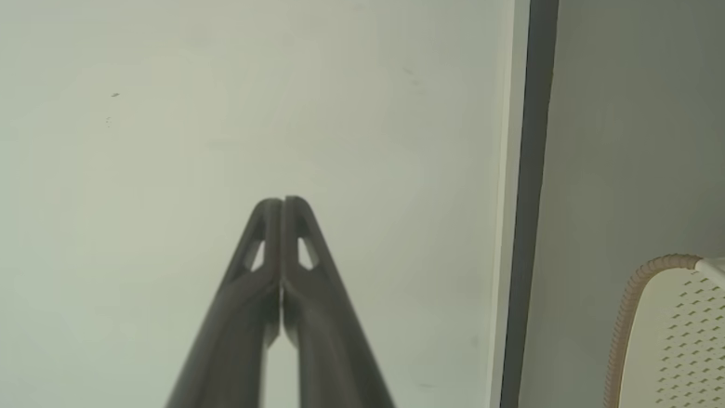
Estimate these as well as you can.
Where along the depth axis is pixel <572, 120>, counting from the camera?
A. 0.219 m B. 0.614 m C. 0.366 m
B
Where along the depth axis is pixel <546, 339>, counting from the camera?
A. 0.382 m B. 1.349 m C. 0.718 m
C
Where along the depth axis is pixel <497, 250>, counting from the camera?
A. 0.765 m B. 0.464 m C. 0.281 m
A
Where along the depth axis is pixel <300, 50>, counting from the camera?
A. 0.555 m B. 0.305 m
A
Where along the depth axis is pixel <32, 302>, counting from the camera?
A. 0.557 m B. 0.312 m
A
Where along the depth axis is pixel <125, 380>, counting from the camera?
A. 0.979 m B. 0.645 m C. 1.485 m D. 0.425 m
B
